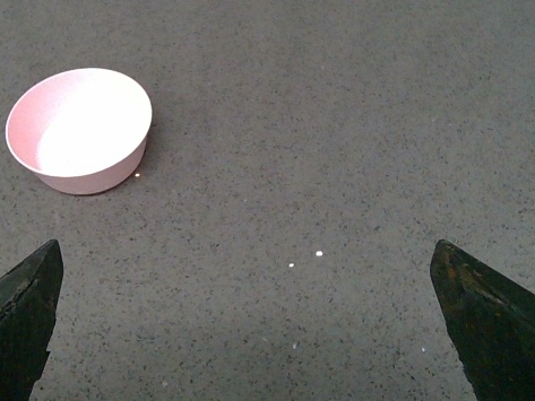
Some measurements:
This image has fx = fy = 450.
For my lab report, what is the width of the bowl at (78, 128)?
Somewhere near 0.117 m.
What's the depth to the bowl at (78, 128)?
0.427 m, roughly.
